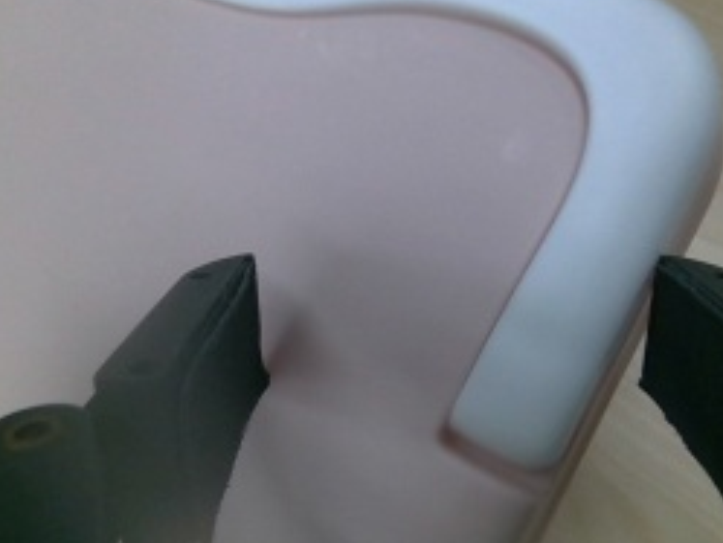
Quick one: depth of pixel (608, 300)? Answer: 0.103 metres
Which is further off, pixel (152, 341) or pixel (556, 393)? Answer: Pixel (556, 393)
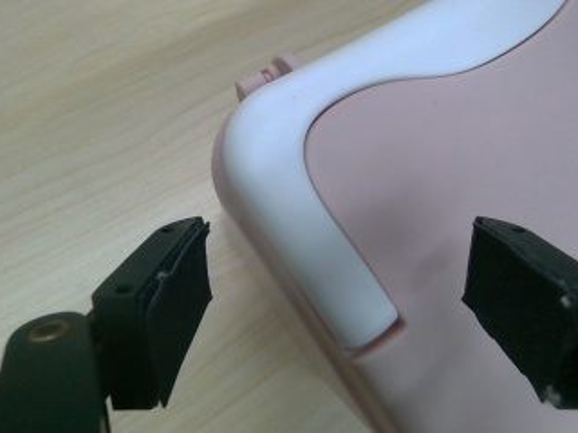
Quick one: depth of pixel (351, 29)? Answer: 0.298 metres
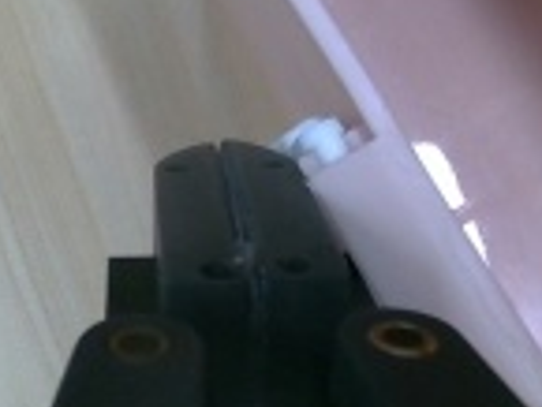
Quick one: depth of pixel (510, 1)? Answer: 0.215 metres
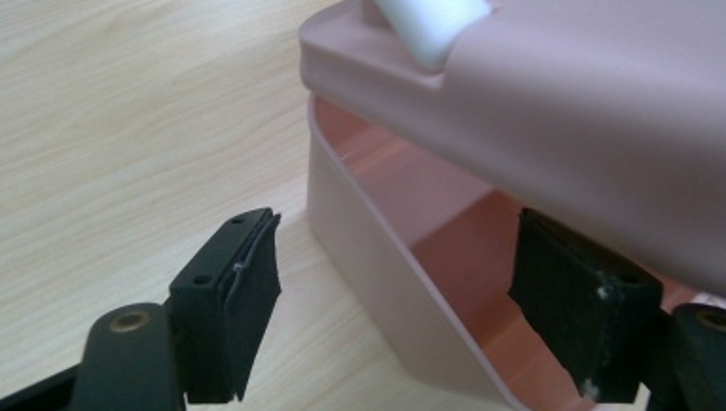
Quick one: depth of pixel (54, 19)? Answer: 0.290 metres
